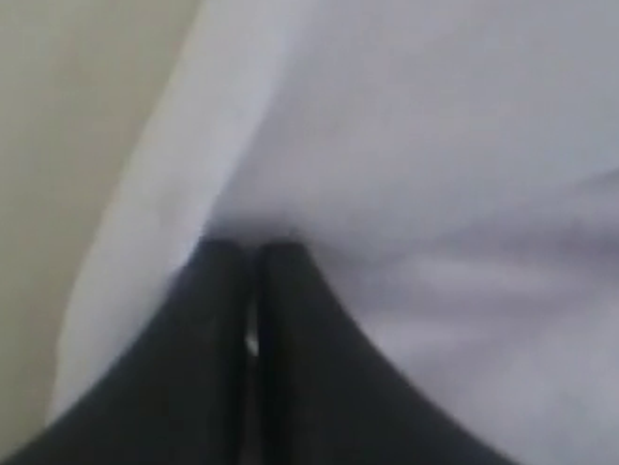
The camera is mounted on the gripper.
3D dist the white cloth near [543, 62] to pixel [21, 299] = 8.2 cm
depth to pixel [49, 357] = 12.5 cm
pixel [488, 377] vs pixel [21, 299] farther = pixel [488, 377]
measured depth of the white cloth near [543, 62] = 13.8 cm
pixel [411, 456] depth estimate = 7.7 cm
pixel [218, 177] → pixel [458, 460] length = 6.2 cm
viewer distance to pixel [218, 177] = 12.8 cm
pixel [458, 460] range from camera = 7.7 cm
